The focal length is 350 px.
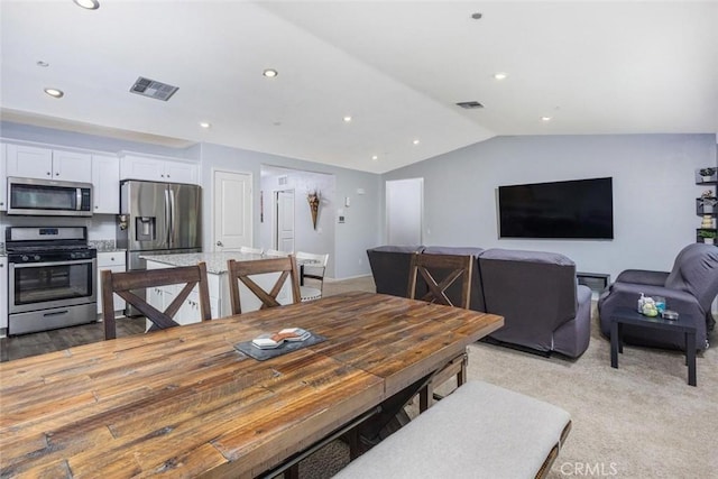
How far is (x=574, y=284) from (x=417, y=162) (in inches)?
210

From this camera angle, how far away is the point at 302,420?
32.0 inches

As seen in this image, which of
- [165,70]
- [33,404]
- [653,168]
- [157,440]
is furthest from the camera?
[653,168]

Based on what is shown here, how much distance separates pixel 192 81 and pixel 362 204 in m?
4.85

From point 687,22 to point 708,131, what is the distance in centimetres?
342

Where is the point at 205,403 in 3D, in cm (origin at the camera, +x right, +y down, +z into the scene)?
(-39, 41, 89)

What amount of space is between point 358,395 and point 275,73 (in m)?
3.50

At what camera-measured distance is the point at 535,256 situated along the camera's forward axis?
2.91 m

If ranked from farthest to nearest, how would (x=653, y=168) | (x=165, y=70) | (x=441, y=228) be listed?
(x=441, y=228) > (x=653, y=168) > (x=165, y=70)

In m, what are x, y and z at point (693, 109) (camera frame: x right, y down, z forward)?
(3.54, -1.38, 3.70)

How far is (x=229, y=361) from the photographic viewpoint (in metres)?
1.15

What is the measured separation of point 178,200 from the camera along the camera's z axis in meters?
4.95

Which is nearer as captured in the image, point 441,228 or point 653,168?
point 653,168

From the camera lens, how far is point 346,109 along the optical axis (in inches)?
184

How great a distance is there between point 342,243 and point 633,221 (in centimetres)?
506

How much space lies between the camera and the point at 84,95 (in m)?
3.72

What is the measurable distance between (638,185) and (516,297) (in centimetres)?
373

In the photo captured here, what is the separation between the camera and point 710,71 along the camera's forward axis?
9.11ft

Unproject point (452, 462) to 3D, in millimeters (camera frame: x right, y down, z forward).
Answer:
(273, 651, 1020)

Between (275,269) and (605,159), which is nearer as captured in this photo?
(275,269)

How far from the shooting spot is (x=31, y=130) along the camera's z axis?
171 inches

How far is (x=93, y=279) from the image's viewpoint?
4262mm

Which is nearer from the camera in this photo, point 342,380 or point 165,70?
point 342,380
